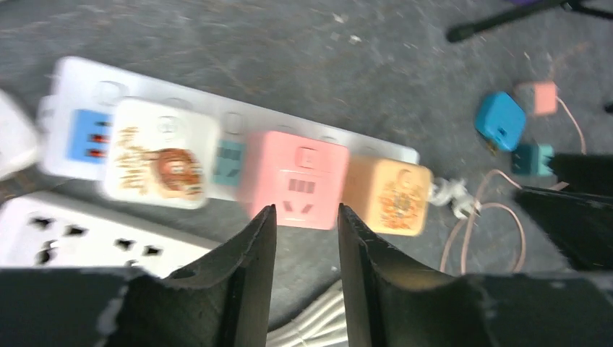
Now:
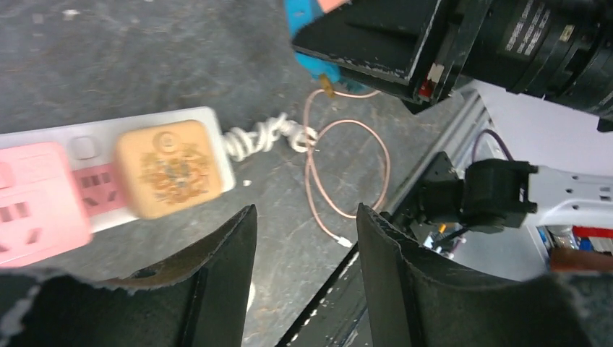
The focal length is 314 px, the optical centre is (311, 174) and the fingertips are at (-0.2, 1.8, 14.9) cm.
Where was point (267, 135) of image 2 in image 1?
[446, 193]
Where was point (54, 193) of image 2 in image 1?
[330, 184]
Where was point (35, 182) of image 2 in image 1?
[326, 172]
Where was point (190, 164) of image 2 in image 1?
[411, 202]
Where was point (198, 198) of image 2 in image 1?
[402, 230]
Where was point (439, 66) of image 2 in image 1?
out of view
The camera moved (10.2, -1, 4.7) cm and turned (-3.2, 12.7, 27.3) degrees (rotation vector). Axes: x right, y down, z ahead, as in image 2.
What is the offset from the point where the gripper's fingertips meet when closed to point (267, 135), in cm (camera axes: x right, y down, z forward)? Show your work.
Match in image 1: (446, 193)
Lens distortion: small
With the camera's turn undone = (446, 193) rotated by (3.2, -12.7, -27.3) degrees = (362, 131)
Shift in x = 362 − 267 = 95 px
Pixels from centre = 362 − 311 = 51 px
Depth = (focal length × move right − pixels from centre × move ahead) ÷ shift = (314 × 10.2 − 51 × 4.7) ÷ 95 = (3202.8 − 239.7) ÷ 95 = 2963.1 ÷ 95 = 31.2 cm
Right of the camera = (x − centre x) × depth ÷ focal length = (267 − 311) × 31.2 ÷ 314 = -4.4 cm
Down from the camera = (y − centre y) × depth ÷ focal length = (135 − 174) × 31.2 ÷ 314 = -3.9 cm
From the fingertips = (right, down, depth) − fingertips = (-4.4, -3.9, 31.2) − (-0.2, 1.8, 14.9) = (-4.2, -5.7, 16.3) cm
Between the fingers? no
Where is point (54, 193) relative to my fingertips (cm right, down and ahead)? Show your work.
Match in image 1: (330, 184)
Lens distortion: small
With the camera's turn undone = (330, 184) rotated by (3.2, -12.7, -27.3) degrees = (261, 174)
Shift in x = 261 − 54 = 207 px
Pixels from centre = 261 − 311 = -50 px
Depth = (focal length × move right − pixels from centre × move ahead) ÷ shift = (314 × 10.2 − (-50) × 4.7) ÷ 207 = (3202.8 − (-235)) ÷ 207 = 3437.8 ÷ 207 = 16.6 cm
Right of the camera ≈ -13.8 cm
Down from the camera ≈ 1.0 cm
From the fingertips = (right, down, depth) − fingertips = (-13.8, 1.0, 16.6) − (-0.2, 1.8, 14.9) = (-13.6, -0.8, 1.7) cm
Between the fingers? no
